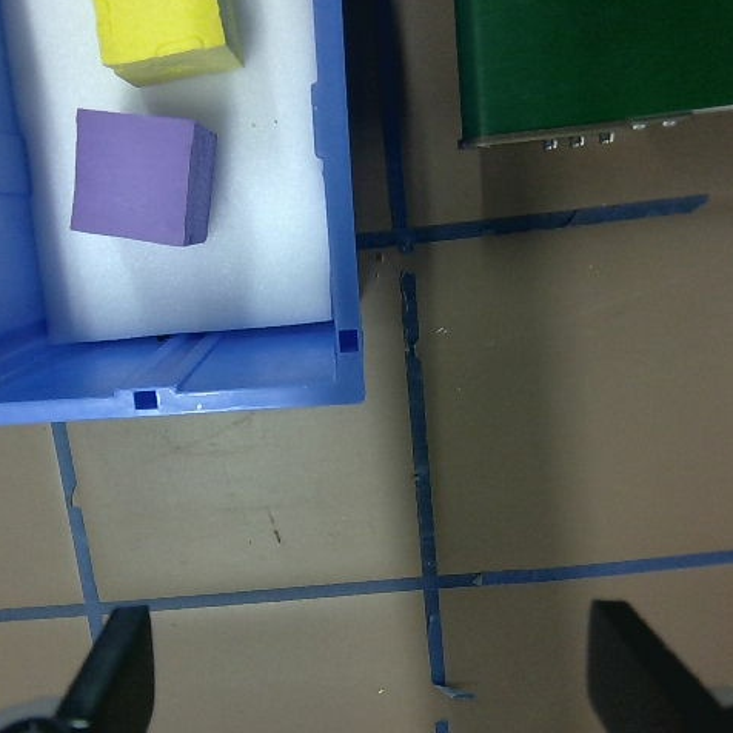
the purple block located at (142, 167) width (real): 2.8 inches.
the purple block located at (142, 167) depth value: 13.8 inches.
